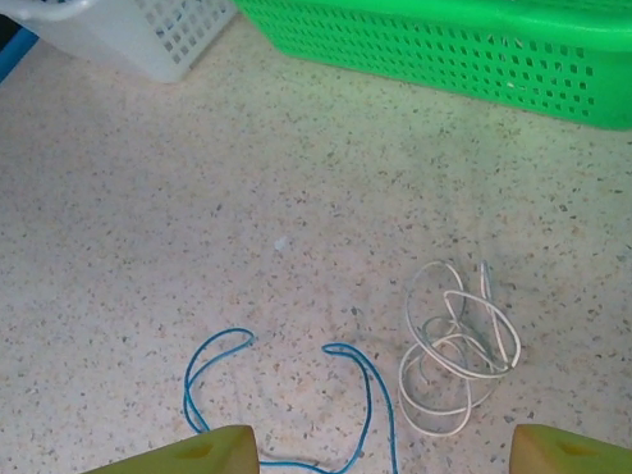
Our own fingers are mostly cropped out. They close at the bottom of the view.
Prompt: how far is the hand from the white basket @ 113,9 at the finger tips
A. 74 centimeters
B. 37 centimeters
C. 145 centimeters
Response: B

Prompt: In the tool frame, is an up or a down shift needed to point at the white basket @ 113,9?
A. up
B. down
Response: A

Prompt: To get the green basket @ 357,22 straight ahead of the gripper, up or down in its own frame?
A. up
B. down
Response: A

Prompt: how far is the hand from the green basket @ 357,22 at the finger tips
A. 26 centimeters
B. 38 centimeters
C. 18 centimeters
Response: A

